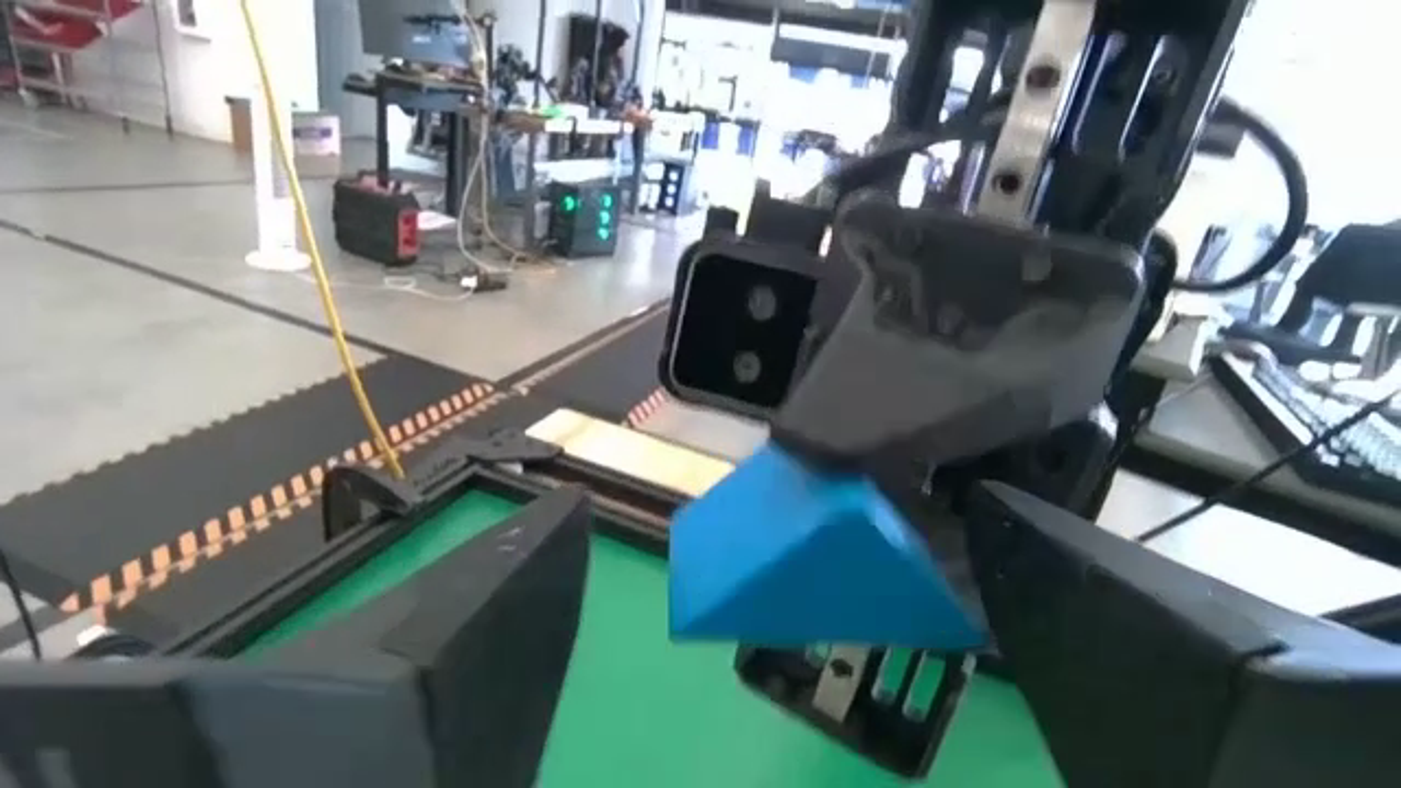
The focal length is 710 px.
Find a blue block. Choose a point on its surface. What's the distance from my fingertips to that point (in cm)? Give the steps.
Where the fingertips would meet: pixel (772, 525), depth: about 11.0 cm
Blue block: pixel (806, 561), depth: about 8.5 cm
Ahead = object depth - fingertip depth = 8.5 - 11.0 = -2.5 cm
Right of the fingertips: about 0.2 cm
Down from the fingertips: about 0.0 cm
Distance = sqrt(ahead^2 + right^2 + down^2) = sqrt((-2.5)^2 + 0.2^2 + 0.0^2) = 2.5 cm
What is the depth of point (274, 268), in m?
3.598
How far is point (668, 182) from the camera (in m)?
5.303
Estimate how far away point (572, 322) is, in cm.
366.7
